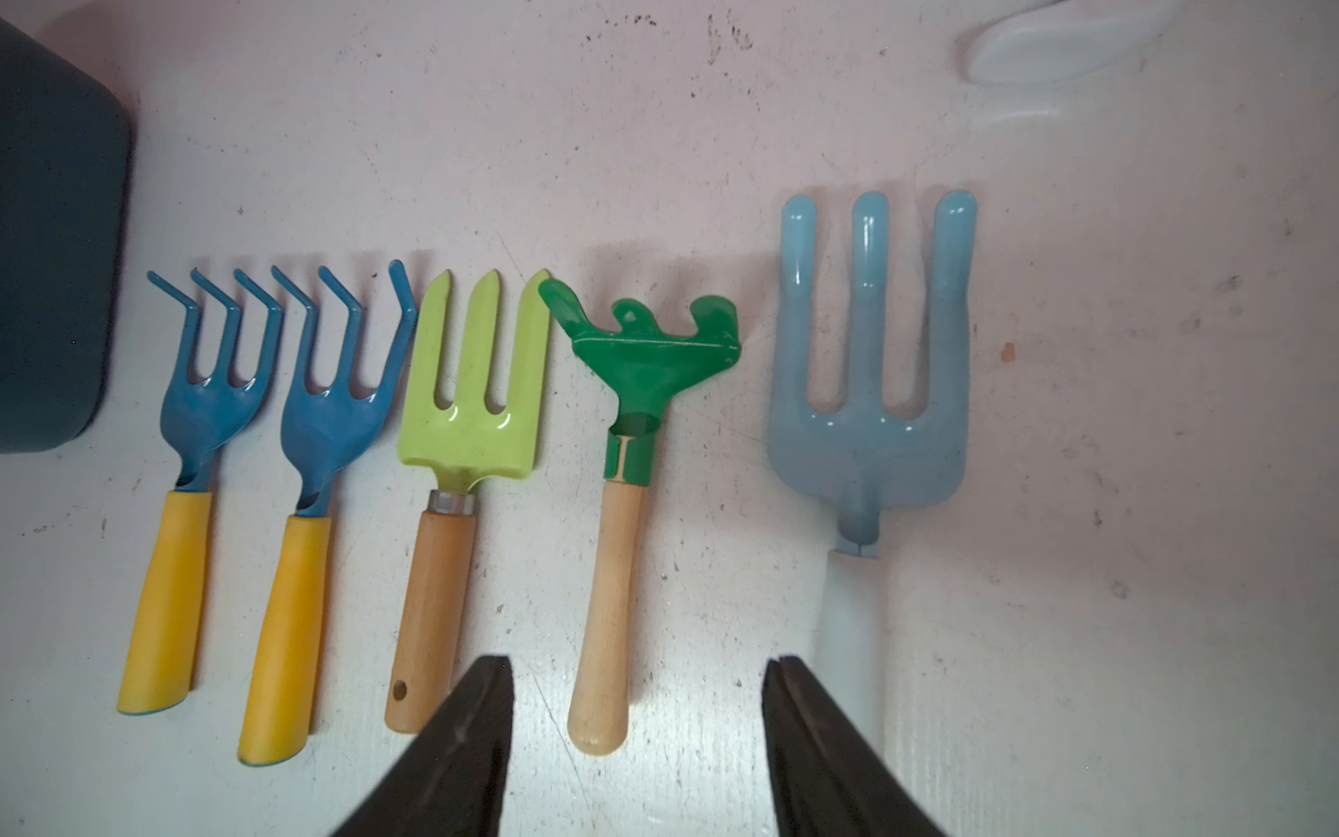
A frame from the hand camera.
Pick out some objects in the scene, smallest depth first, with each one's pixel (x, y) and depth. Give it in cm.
- white plastic spoon: [1065, 39], 15.4 cm
- light blue garden fork: [865, 460], 16.5 cm
- lime green garden fork: [465, 443], 21.0 cm
- blue rake yellow handle: [321, 433], 22.9 cm

